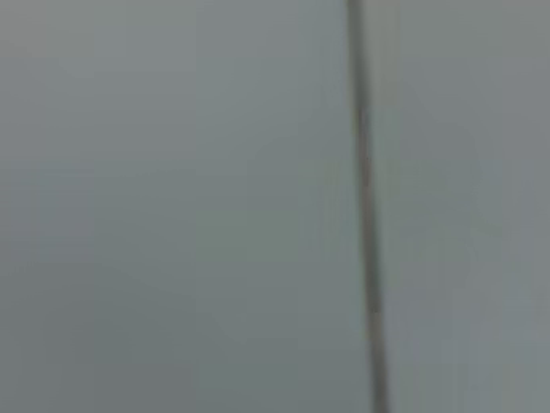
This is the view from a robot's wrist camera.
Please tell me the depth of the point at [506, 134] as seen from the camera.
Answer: Somewhere near 42.6 cm.
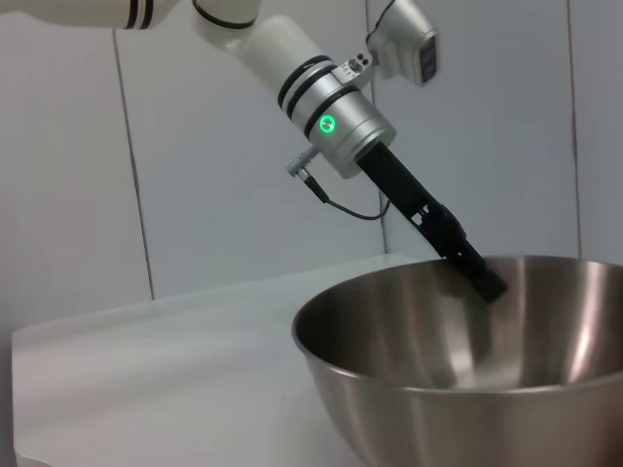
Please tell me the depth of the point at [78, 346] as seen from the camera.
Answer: Somewhere near 66.7 cm.
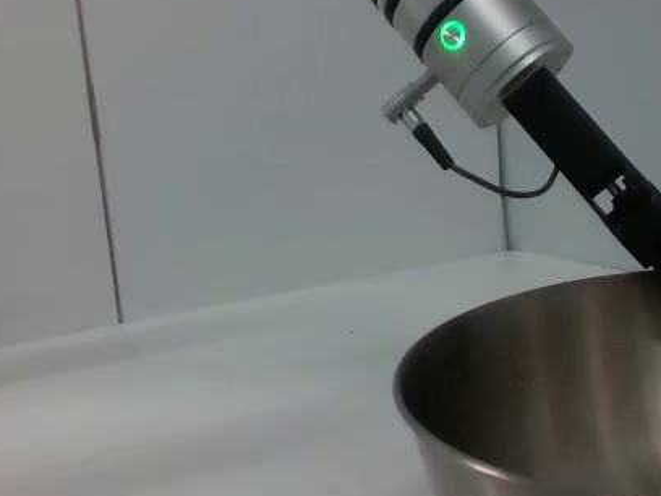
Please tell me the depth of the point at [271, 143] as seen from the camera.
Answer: Somewhere near 91.9 cm.
